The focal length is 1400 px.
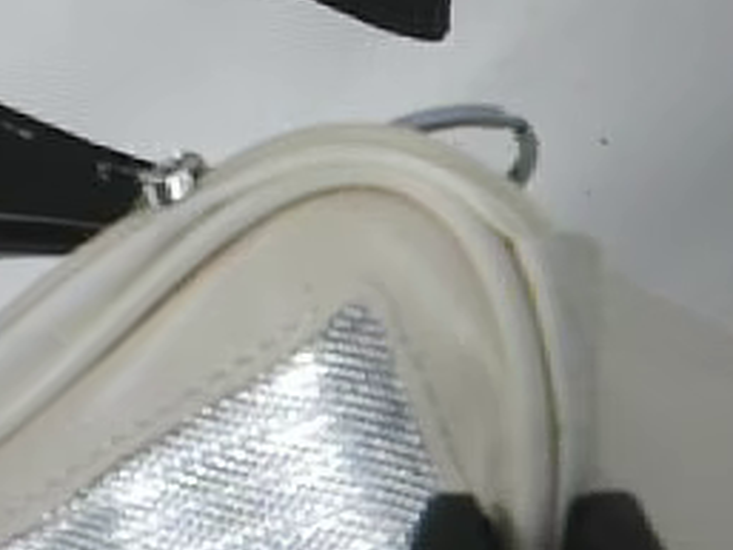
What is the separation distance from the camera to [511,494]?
114 mm

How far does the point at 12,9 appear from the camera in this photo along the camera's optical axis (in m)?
0.431

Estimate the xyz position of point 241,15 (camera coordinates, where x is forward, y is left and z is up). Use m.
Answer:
(0.363, 0.031, 0.065)

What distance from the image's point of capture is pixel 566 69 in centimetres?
29.1

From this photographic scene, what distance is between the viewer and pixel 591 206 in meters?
0.282

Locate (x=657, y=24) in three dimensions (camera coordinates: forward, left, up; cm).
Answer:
(27.7, -5.8, 5.0)

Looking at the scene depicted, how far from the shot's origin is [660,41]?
276 millimetres

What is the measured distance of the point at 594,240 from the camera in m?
0.280

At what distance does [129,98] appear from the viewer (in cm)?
38.9

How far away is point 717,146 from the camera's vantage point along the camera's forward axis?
10.38 inches

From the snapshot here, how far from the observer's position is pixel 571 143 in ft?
0.943
